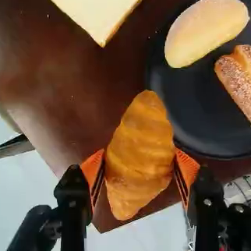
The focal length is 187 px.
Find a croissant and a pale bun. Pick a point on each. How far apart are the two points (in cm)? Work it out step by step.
Croissant: pixel (139, 143), depth ≈ 15.8 cm
Pale bun: pixel (206, 26), depth ≈ 22.1 cm
Offset across the image ≈ 15.6 cm
Depth offset = 22.1 - 15.8 = 6.3 cm
Distance = √(offset across the image² + depth offset²) = √(15.6² + 6.3²) = 16.8 cm
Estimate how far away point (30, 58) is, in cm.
30.6
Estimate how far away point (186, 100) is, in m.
0.302
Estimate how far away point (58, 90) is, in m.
0.320
